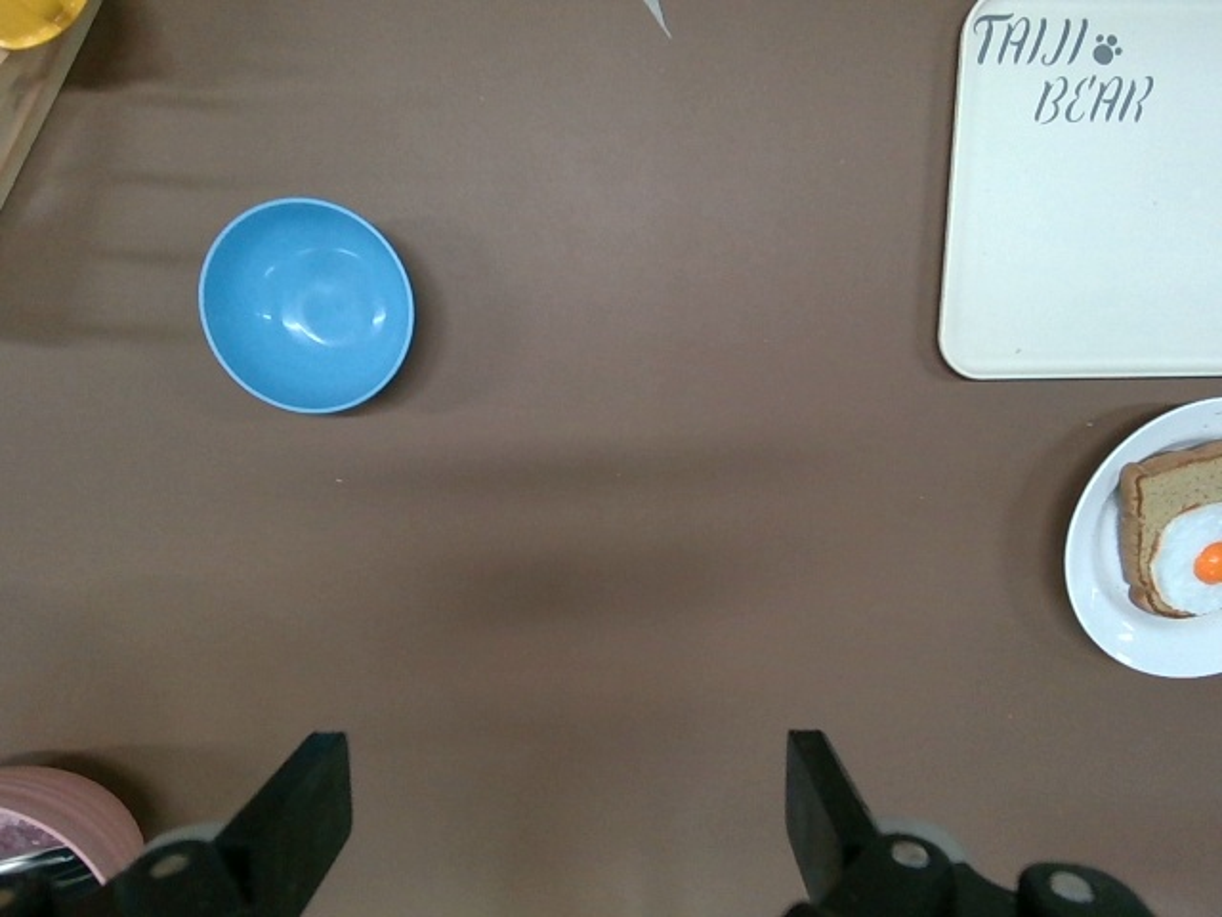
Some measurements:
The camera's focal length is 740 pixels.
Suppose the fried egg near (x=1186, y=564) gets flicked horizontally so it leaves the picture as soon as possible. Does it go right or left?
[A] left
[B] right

B

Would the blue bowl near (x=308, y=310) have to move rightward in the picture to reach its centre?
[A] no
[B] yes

B

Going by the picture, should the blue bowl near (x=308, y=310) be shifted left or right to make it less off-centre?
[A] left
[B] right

B

